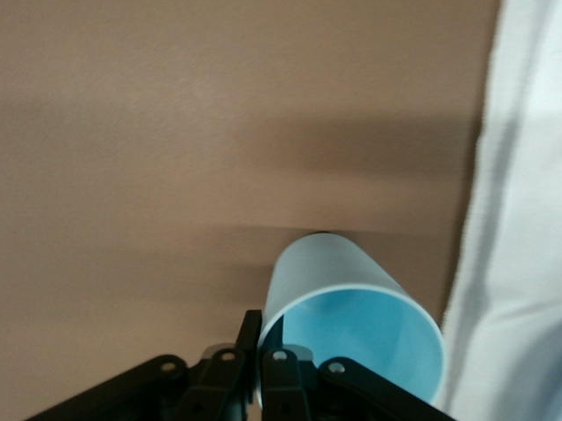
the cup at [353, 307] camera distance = 20.4 cm
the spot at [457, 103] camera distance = 18.0 cm
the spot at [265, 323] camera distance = 13.5 cm
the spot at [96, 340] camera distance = 22.6 cm
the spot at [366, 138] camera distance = 18.7 cm
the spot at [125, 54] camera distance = 18.3 cm
